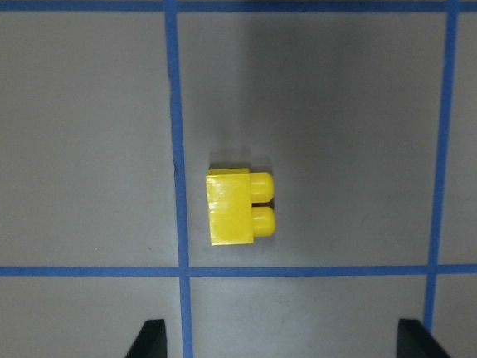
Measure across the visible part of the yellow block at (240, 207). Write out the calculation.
Actual size ≈ 6.5 cm
Endpoints: (238, 169), (243, 243)
Size in the image = √((243 - 238)² + (243 - 169)²) = 74 px
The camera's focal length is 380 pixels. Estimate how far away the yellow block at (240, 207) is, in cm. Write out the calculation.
Distance from the camera = focal length · actual size / size in the image = 380 · 6.5 / 74 = 33.4 cm
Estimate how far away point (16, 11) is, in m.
0.32
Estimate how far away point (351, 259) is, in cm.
37.0
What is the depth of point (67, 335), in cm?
38.3
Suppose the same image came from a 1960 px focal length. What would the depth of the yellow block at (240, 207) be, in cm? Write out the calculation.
Distance from the camera = focal length · actual size / size in the image = 1960 · 6.5 / 74 = 172.2 cm
